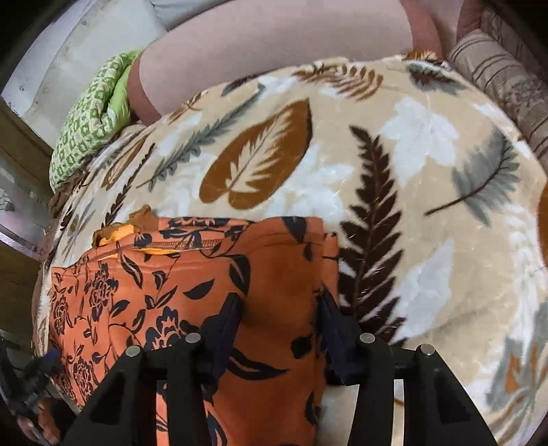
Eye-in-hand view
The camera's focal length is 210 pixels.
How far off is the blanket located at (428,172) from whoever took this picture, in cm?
Maybe 14.0 cm.
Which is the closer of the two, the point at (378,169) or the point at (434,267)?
The point at (434,267) is closest.
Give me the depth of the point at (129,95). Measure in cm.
38.1 cm.
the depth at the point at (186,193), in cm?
Estimated at 22.0 cm.
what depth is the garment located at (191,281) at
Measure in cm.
Somewhere near 14.1 cm.
